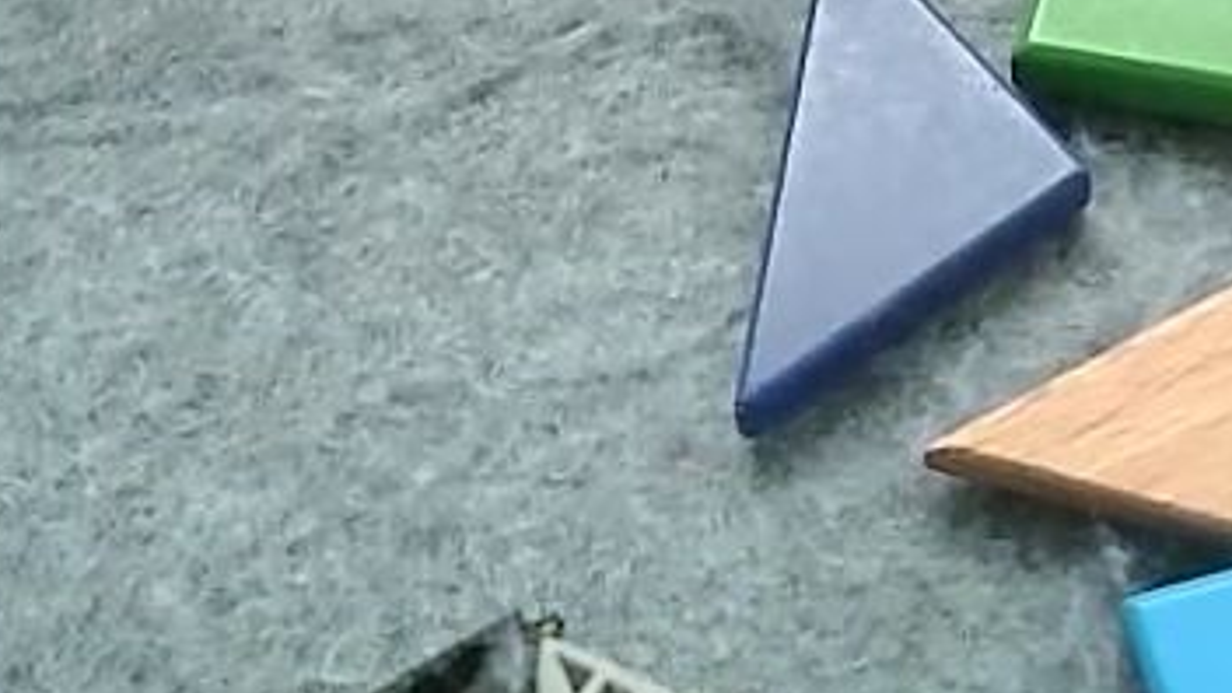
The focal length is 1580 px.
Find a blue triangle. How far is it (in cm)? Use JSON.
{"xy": [918, 180], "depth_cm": 17.2}
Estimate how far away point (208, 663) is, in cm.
18.4
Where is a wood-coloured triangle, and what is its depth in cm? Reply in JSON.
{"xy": [1167, 432], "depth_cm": 15.6}
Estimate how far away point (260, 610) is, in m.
0.18
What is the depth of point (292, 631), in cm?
18.3
